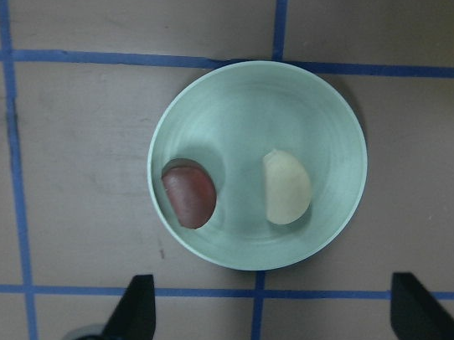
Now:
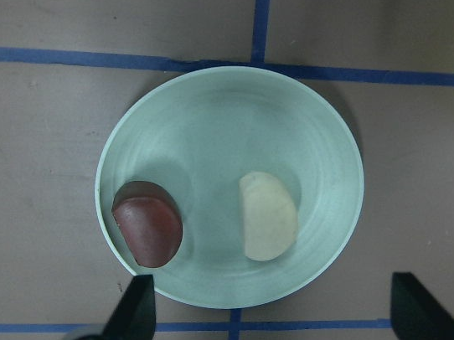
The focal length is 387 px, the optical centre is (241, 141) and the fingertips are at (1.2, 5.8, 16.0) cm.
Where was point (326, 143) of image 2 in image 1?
[335, 126]
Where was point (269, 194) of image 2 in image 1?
[286, 165]
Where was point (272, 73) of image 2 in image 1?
[288, 66]
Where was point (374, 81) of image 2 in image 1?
[374, 74]
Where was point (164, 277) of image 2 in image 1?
[200, 242]
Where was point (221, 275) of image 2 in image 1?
[248, 243]
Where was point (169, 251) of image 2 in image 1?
[205, 215]
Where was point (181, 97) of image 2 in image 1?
[216, 88]
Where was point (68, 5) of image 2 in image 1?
[131, 18]
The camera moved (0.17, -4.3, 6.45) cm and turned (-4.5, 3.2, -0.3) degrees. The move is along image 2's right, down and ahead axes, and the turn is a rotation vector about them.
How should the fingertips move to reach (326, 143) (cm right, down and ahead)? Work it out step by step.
Match in image 1: (335, 126)
Lens distortion: small
Without the rotation = (335, 126) rotated by (4.5, -3.2, 0.3) degrees = (313, 96)
Shift in y = 96 - 143 = -47 px
Pixels from centre = 96 - 141 = -45 px
Depth = (focal length * move down - pixels from centre * move ahead) / shift = (387 * (-4.3) - (-45) * 6.45) / (-47) = (-1664.1 - (-290.25)) / (-47) = -1373.85 / (-47) = 29.2 cm
Right of the camera = (x - centre x) * depth / focal length = (326 - 241) * 29.2 / 387 = 6.4 cm
Down from the camera = (y - centre y) * depth / focal length = (143 - 141) * 29.2 / 387 = 0.2 cm
Offset = (right, down, depth) - fingertips = (6.4, 0.2, 29.2) - (1.2, 5.8, 16.0) = (5.2, -5.6, 13.2) cm
Between the fingers? no
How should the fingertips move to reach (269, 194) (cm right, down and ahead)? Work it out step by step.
Match in image 1: (286, 165)
Lens distortion: small
Without the rotation = (286, 165) rotated by (4.5, -3.2, 0.3) degrees = (264, 135)
Shift in y = 135 - 194 = -59 px
Pixels from centre = 135 - 141 = -6 px
Depth = (focal length * move down - pixels from centre * move ahead) / shift = (387 * (-4.3) - (-6) * 6.45) / (-59) = (-1664.1 - (-38.7)) / (-59) = -1625.4 / (-59) = 27.5 cm
Right of the camera = (x - centre x) * depth / focal length = (269 - 241) * 27.5 / 387 = 2.0 cm
Down from the camera = (y - centre y) * depth / focal length = (194 - 141) * 27.5 / 387 = 3.8 cm
Offset = (right, down, depth) - fingertips = (2.0, 3.8, 27.5) - (1.2, 5.8, 16.0) = (0.8, -2.0, 11.5) cm
Between the fingers? no
